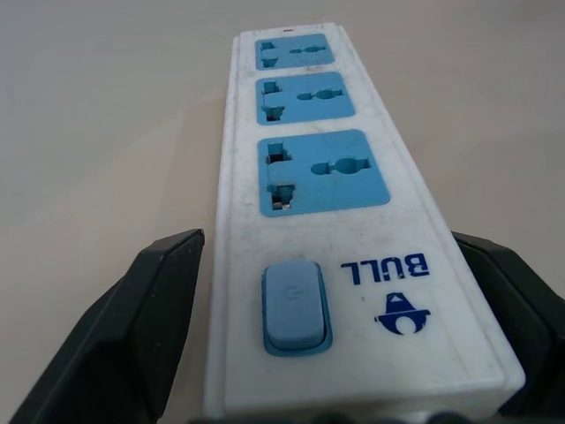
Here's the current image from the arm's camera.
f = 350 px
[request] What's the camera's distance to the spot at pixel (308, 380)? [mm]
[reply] 61mm
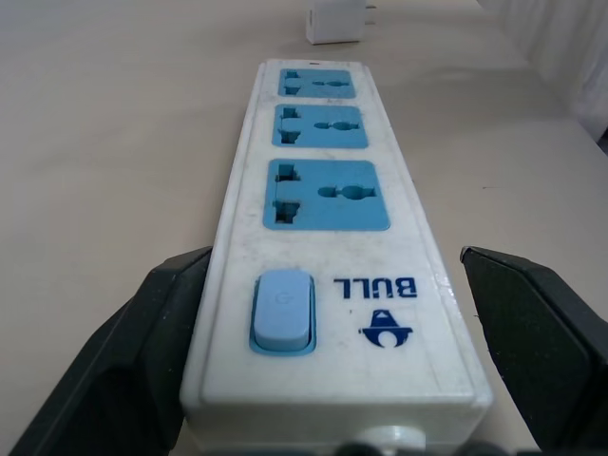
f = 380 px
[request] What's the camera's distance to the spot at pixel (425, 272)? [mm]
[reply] 82mm
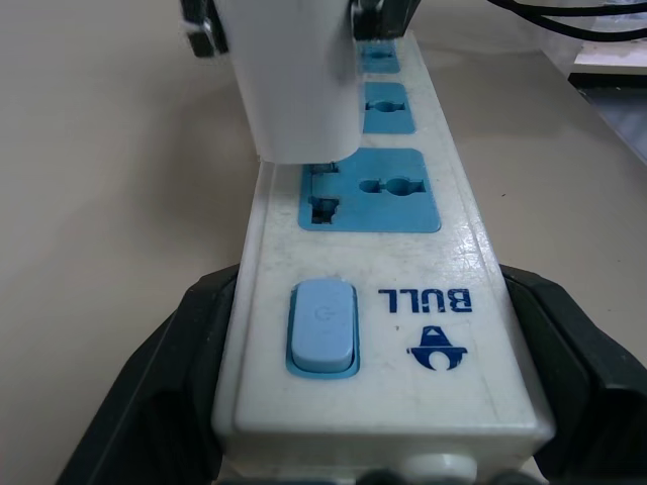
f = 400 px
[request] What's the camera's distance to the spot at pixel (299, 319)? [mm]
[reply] 71mm
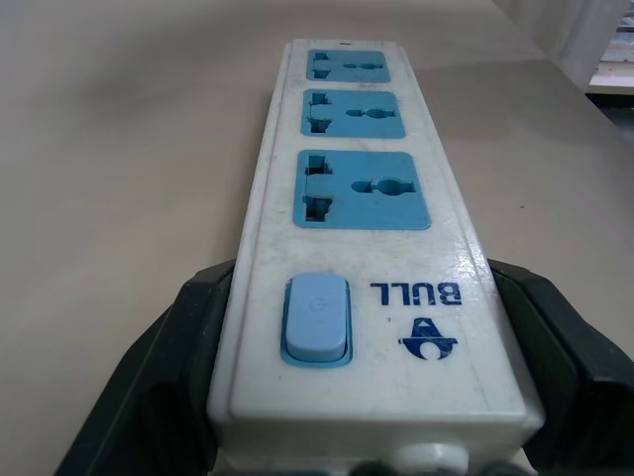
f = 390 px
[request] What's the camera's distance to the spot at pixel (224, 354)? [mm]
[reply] 69mm
